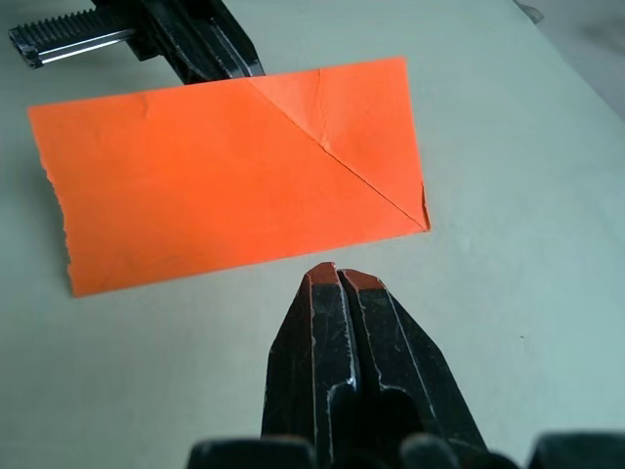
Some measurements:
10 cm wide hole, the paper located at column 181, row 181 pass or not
Yep.
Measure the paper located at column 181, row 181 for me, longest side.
14.0 cm.
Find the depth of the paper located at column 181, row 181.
14.0 cm.
